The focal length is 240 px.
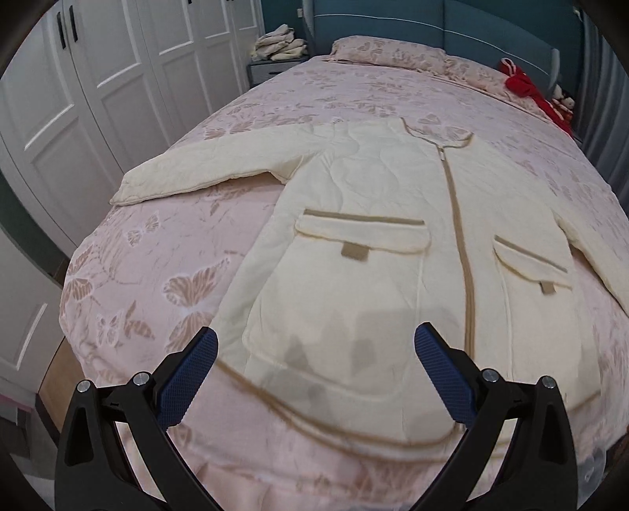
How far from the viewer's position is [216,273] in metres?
0.279

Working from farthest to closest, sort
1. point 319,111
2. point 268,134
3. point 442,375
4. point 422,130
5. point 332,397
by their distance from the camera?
point 319,111 → point 422,130 → point 268,134 → point 332,397 → point 442,375

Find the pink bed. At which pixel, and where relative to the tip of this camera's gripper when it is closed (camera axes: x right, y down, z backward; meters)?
[166, 250], offset (-0.213, -0.041, -0.172)

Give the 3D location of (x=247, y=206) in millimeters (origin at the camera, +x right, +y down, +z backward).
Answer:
(-100, -74, -350)

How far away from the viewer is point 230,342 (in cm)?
19.6

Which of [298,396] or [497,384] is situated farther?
[298,396]

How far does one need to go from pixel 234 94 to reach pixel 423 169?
1664mm

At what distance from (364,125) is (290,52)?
146.8 centimetres

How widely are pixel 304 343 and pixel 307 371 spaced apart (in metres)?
0.023

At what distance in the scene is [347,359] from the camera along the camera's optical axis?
0.178 metres

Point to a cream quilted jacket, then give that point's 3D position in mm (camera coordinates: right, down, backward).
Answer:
(372, 219), at (67, -41, -270)

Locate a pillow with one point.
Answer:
[393,50]

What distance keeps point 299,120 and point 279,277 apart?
0.457m

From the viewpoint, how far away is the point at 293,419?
0.570ft

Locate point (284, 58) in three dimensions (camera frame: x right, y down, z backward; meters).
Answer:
(-0.214, -1.398, -1.294)

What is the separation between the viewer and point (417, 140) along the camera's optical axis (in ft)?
1.321

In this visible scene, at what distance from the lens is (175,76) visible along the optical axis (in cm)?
86.7

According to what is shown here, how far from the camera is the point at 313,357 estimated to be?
18.1cm

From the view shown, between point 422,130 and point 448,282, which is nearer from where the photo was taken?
point 448,282

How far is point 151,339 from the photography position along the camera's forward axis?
0.733 ft
